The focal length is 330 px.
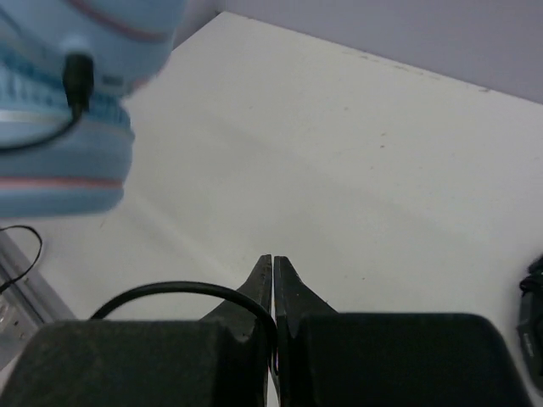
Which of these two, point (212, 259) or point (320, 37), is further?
point (320, 37)

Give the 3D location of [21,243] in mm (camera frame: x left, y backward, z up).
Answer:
(427, -554, -64)

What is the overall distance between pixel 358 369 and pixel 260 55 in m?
0.780

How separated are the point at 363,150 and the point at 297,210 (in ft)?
0.507

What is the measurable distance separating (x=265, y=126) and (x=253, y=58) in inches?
8.40

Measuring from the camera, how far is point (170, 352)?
1.25 inches

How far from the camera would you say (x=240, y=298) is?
0.091m

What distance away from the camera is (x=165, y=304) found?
0.459m

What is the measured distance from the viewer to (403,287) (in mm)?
423

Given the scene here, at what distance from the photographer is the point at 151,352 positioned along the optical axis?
0.032 meters

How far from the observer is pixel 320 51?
707mm

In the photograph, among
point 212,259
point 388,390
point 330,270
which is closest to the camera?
point 388,390

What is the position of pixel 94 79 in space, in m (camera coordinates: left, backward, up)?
(0.069, -0.126, 0.048)

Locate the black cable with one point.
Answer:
(170, 286)

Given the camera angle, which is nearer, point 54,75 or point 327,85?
point 54,75

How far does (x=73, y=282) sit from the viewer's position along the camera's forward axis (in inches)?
19.66

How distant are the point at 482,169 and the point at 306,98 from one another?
1.060ft

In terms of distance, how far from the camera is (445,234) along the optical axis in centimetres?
45.2
